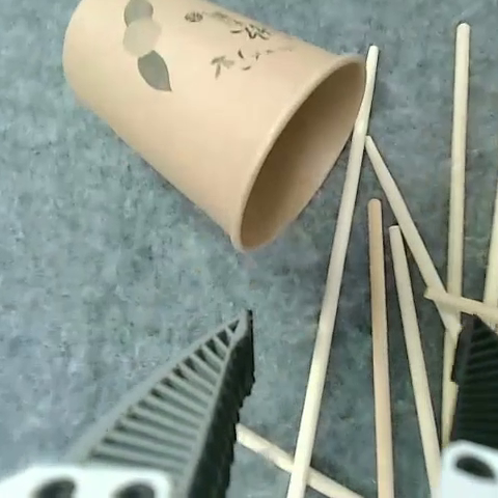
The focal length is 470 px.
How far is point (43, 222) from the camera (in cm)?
18.3
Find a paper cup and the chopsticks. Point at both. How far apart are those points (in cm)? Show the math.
Paper cup: at (215, 113), depth: about 12.3 cm
Chopsticks: at (334, 302), depth: about 17.7 cm
Gap in the image plane: about 6.6 cm
Depth gap = 17.7 - 12.3 = 5.4 cm
Total distance = sqrt(gap in the image plane^2 + depth gap^2) = sqrt(6.6^2 + 5.4^2) = 8.5 cm
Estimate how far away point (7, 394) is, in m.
0.179
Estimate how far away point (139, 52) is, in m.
0.132
